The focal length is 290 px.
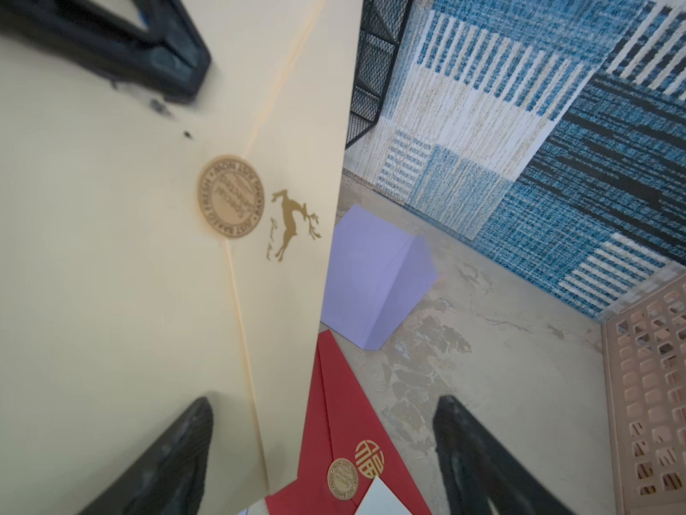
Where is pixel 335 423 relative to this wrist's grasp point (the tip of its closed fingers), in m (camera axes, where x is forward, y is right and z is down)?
(0.160, -0.001, 0.086)

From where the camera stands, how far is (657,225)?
1.329ft

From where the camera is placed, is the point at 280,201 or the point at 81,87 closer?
the point at 81,87

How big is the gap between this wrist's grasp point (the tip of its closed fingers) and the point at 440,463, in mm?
39

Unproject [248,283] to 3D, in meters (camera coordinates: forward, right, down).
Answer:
(0.100, -0.034, 0.008)

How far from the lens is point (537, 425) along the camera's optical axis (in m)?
0.315

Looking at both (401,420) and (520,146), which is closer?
(401,420)

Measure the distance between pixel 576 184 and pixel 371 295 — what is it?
1.059ft

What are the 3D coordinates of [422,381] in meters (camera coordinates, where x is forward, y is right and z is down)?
(0.310, 0.081, 0.120)

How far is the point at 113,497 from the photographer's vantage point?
0.057 meters

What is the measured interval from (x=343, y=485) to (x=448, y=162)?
439mm

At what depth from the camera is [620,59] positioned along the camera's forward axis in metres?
0.349

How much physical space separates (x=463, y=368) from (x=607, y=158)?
1.041ft

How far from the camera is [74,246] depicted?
0.064 m

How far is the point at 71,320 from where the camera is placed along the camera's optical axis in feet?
0.208

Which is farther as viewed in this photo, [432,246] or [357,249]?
[432,246]

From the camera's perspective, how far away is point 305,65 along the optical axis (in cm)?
11.2

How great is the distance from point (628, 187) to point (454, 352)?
1.014ft

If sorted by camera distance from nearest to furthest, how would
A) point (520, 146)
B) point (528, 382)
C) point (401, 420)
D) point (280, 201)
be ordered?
point (280, 201), point (401, 420), point (528, 382), point (520, 146)

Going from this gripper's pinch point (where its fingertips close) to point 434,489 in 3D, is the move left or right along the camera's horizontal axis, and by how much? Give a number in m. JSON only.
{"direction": "right", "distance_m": 0.081}

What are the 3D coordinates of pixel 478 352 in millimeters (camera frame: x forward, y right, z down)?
(358, 159, 105)

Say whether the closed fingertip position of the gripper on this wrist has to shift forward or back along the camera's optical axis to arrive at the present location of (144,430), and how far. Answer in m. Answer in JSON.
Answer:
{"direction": "back", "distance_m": 0.017}

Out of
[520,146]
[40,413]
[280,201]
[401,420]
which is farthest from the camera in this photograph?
[520,146]

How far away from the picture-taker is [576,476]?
0.960 feet

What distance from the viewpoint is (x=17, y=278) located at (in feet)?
0.187

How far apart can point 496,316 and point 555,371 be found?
83 mm
